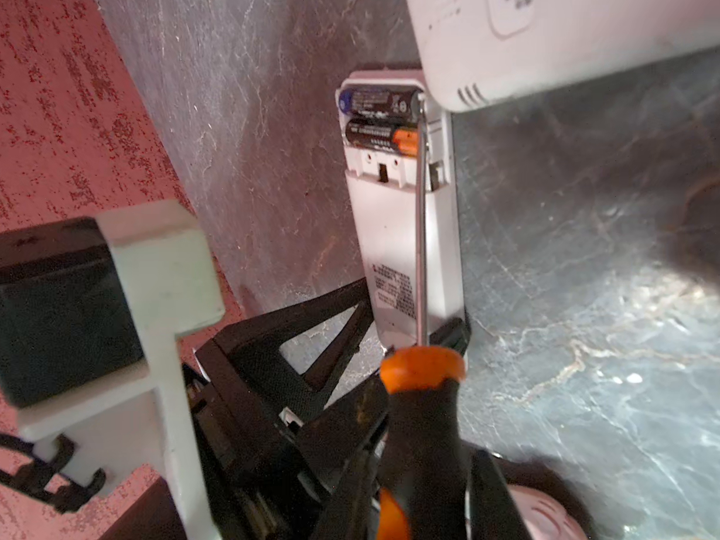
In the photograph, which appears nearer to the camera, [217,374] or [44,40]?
[217,374]

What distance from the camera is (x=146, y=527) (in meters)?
0.148

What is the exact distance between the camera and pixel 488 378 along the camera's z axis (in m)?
0.174

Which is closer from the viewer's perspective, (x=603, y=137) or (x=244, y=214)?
(x=603, y=137)

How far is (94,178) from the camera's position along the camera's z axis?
608 millimetres

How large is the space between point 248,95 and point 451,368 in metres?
0.237

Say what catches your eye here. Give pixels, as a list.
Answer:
- screwdriver (423, 422)

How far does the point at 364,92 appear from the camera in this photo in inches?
5.76

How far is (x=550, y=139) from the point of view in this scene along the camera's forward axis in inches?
4.05

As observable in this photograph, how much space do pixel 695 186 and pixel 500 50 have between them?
5.4cm

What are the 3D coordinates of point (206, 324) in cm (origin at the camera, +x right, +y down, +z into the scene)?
(-4.0, 1.3, 11.4)

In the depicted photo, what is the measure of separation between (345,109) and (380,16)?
34mm

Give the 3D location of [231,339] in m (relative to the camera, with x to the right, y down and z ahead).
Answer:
(-0.054, 0.028, 0.185)

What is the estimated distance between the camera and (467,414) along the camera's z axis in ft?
0.660

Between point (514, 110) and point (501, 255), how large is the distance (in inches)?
1.91

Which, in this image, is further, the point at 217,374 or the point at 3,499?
the point at 3,499

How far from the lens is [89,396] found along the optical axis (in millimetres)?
102

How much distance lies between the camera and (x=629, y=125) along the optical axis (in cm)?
8.4
